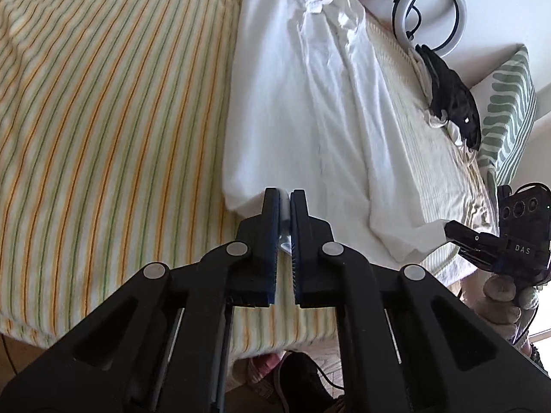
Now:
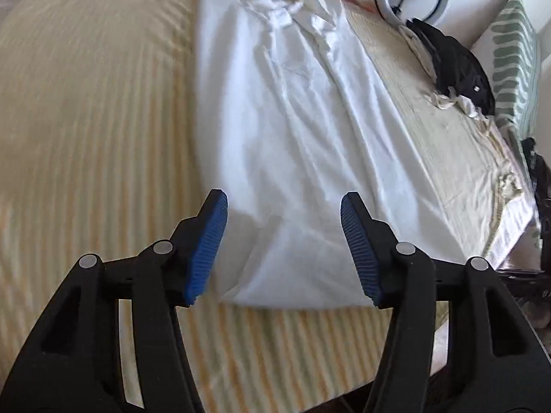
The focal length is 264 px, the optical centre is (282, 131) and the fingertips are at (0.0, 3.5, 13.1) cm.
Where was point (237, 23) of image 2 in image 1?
out of view
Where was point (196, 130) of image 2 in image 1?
[233, 63]
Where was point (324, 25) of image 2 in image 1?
[347, 22]
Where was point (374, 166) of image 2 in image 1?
[369, 140]
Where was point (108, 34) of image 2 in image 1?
out of view
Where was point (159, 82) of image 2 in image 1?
[208, 18]
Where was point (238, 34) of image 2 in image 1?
[278, 4]
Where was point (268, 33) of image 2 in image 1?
[302, 13]
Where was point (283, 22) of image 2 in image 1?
[314, 9]
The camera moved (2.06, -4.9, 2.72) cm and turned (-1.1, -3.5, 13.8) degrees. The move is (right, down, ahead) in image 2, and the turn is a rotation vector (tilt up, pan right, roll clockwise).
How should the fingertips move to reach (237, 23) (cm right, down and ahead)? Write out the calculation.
Same point in image 1: out of view, so can't triangulate
Estimated depth ≈ 25.2 cm
Right of the camera ≈ -4.7 cm
Down from the camera ≈ -11.0 cm
From the fingertips = (right, down, depth) − fingertips = (-4.7, -11.0, 25.2) − (0.0, 3.5, 13.1) = (-4.7, -14.5, 12.1) cm
Between the fingers? no
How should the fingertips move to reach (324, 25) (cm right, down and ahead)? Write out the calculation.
Same point in image 1: (347, 22)
Lens distortion: too large to triangulate
Estimated depth ≈ 31.7 cm
Right of the camera ≈ 5.3 cm
Down from the camera ≈ -13.6 cm
From the fingertips = (right, down, depth) − fingertips = (5.3, -13.6, 31.7) − (0.0, 3.5, 13.1) = (5.3, -17.1, 18.6) cm
Between the fingers? no
